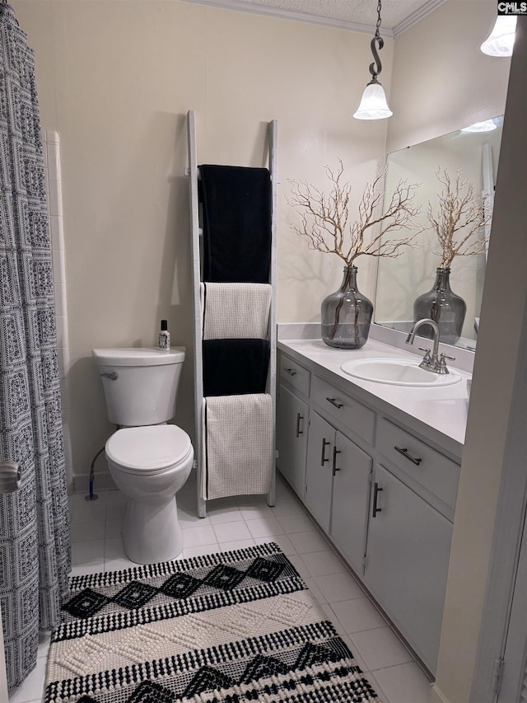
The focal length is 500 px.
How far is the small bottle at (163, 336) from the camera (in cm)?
248.0
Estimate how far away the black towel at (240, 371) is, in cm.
240.2
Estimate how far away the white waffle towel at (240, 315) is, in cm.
235.7
